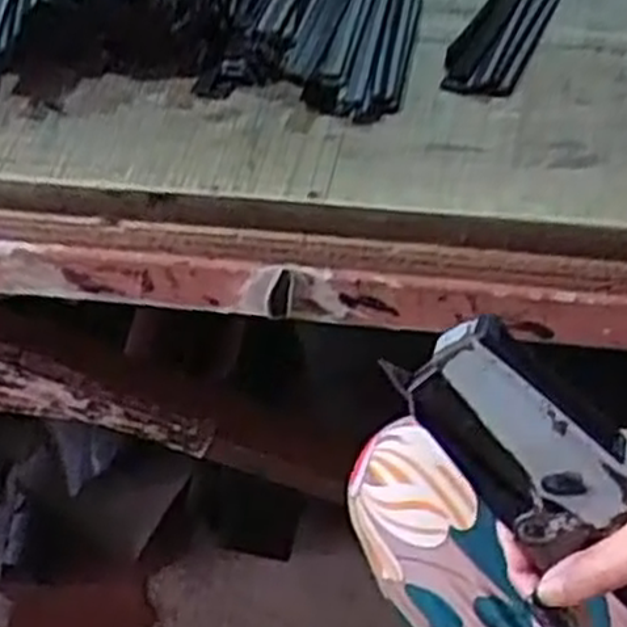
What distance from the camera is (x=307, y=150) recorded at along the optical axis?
51.2 cm

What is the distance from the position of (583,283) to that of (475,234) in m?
0.059

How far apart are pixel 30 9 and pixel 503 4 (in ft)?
0.832

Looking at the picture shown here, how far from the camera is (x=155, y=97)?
542 millimetres

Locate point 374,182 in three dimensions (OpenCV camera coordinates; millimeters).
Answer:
(30, -63, 485)

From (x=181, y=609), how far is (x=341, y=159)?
872mm

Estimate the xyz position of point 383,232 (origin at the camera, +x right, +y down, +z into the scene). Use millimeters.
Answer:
(34, -39, 485)

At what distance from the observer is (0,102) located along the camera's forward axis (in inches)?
21.62

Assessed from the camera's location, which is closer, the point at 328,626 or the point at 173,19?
the point at 173,19

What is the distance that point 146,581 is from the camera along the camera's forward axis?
1.261m

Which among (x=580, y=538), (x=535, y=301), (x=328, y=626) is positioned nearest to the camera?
(x=580, y=538)

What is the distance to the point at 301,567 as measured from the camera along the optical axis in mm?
1247

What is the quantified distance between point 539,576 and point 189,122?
0.289 metres

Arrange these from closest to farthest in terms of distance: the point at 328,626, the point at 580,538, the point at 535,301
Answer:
the point at 580,538, the point at 535,301, the point at 328,626

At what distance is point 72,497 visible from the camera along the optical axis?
1244 millimetres

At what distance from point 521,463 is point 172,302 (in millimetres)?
235

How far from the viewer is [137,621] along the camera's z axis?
124.2cm

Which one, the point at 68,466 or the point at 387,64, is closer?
the point at 387,64

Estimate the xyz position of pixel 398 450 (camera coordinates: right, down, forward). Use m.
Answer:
(0.049, 0.079, 0.569)

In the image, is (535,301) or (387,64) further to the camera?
(387,64)

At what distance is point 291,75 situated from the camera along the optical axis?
1.728ft

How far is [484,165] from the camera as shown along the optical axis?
1.606 feet

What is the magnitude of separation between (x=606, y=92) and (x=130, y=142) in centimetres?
24.7
